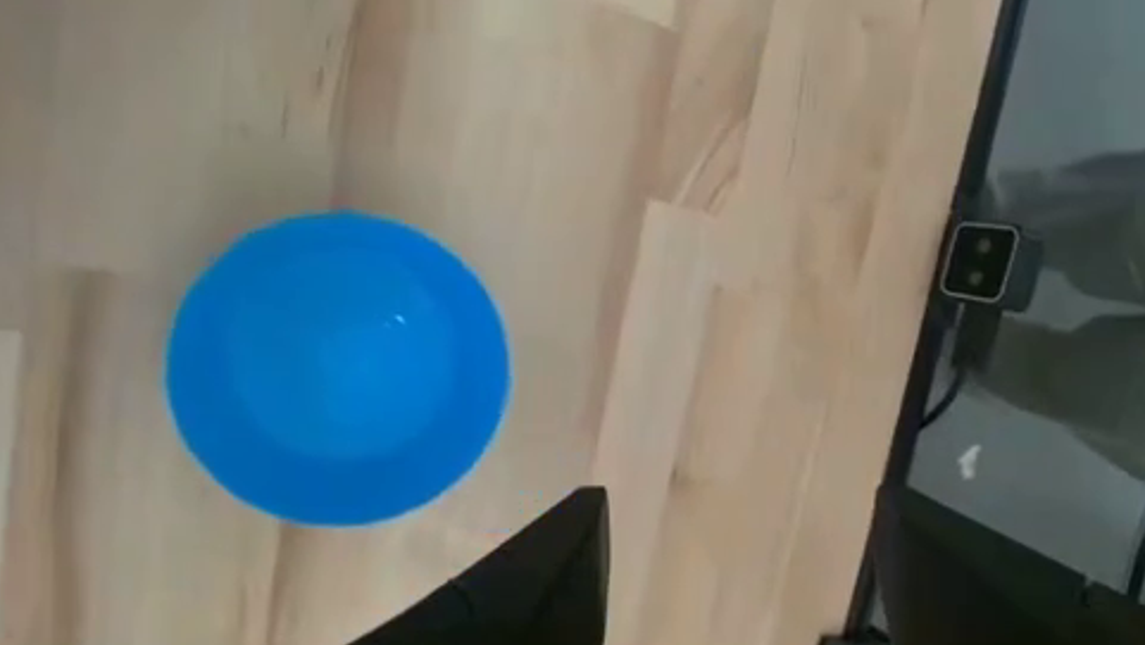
the blue bowl measured width: 0.120 metres
